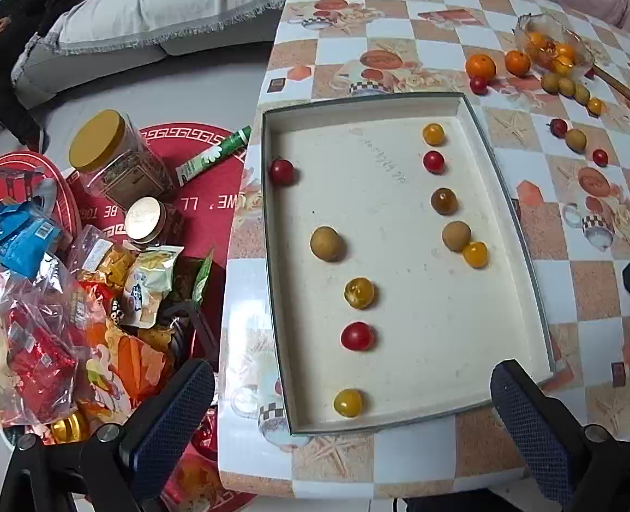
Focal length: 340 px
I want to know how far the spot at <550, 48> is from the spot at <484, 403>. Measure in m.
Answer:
roughly 0.480 m
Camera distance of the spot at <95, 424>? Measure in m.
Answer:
About 0.387 m.
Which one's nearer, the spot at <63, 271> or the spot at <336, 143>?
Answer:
The closer one is the spot at <336, 143>.
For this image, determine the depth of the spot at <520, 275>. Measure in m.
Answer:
0.245 m.
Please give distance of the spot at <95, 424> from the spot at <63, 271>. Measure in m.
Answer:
My estimate is 0.232 m.
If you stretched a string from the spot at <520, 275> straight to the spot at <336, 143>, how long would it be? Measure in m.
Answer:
About 0.213 m apart.
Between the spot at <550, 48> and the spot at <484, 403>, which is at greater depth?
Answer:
It's the spot at <550, 48>.
